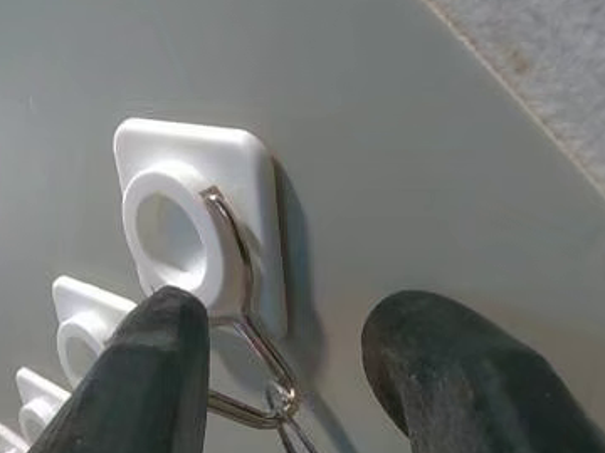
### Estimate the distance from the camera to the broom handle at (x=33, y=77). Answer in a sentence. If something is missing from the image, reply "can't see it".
can't see it

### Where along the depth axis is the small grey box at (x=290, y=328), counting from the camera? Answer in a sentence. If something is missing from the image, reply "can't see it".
can't see it

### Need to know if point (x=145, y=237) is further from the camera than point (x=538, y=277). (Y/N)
Y

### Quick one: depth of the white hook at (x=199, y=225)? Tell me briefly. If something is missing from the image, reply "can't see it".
0.122 meters from the camera.

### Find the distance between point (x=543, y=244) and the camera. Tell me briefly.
Roughly 0.091 meters.

